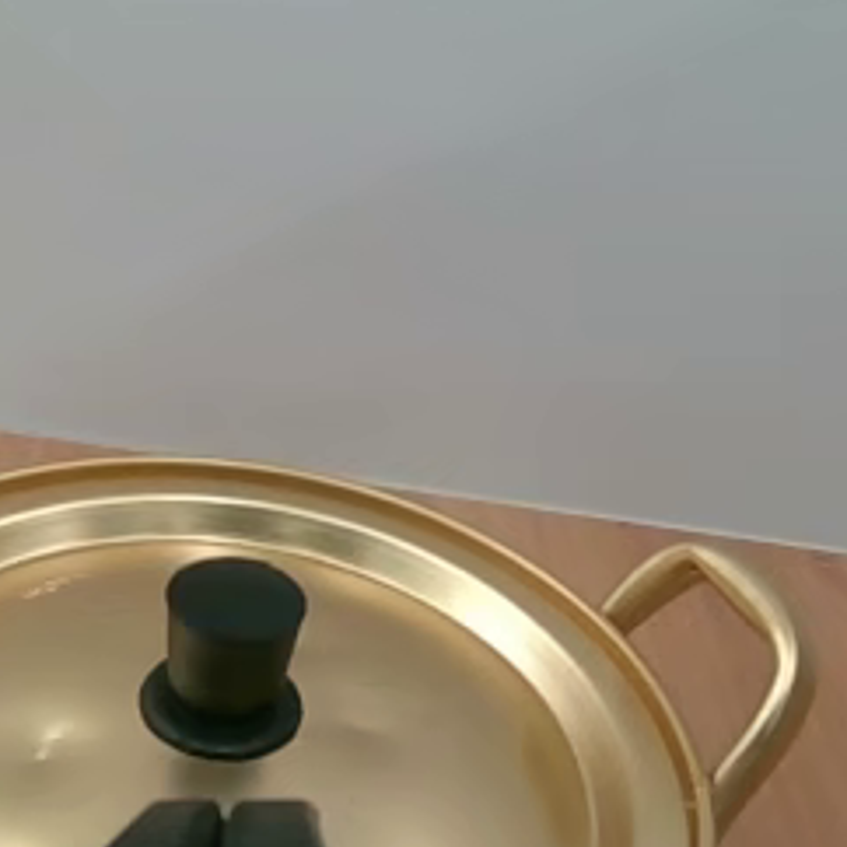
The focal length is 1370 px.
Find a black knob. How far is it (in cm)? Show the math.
Pixel: (218, 698)
Edges: (218, 758), (225, 558)
Apparent size = √((225 − 218)² + (758 − 558)²) = 200 px
Actual size ≈ 3.3 cm
Depth = focal length × actual size / apparent size = 1370 × 3.3 / 200 = 22.6 cm
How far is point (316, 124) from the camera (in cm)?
38.3
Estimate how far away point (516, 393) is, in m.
0.431
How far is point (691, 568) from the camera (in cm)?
27.2
